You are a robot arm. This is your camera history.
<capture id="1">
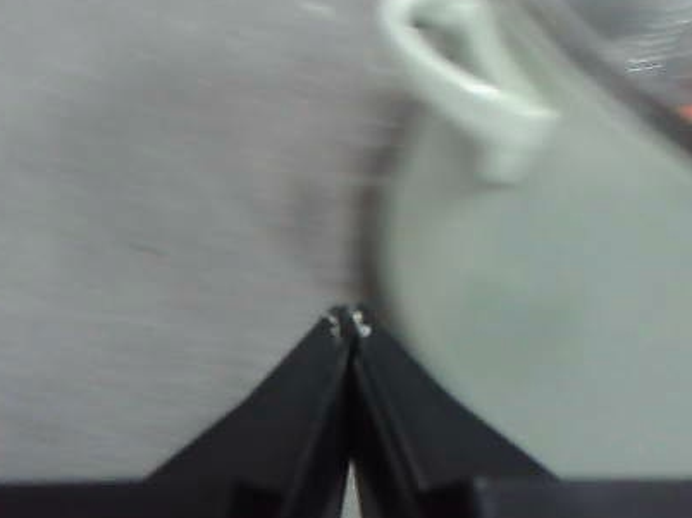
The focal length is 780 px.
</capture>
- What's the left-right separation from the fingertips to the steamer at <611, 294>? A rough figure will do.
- 7 cm right
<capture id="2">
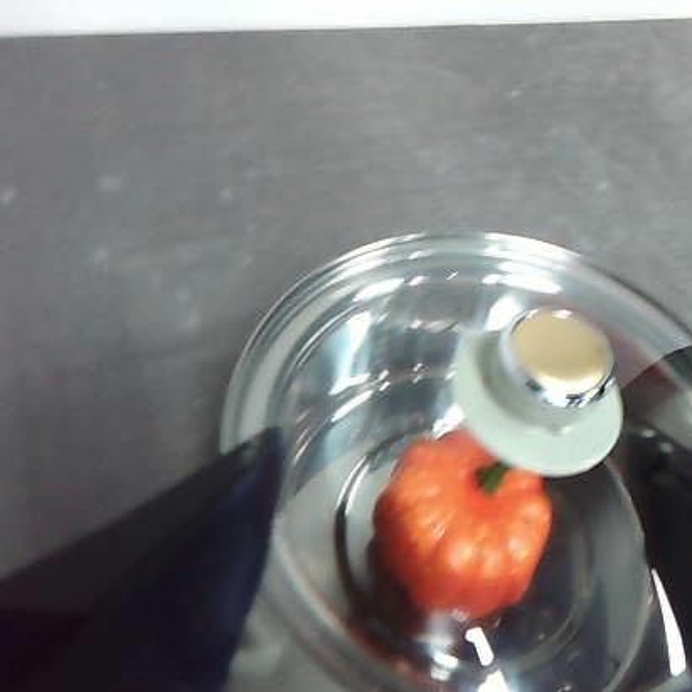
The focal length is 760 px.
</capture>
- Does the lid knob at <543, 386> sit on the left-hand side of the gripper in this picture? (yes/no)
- no
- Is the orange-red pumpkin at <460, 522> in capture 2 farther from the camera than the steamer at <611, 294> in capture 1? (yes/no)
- yes
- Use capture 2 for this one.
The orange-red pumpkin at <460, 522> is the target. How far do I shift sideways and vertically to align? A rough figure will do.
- 0 cm right, then 14 cm down
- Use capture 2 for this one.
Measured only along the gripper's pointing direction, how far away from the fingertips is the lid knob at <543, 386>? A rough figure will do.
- 13 cm
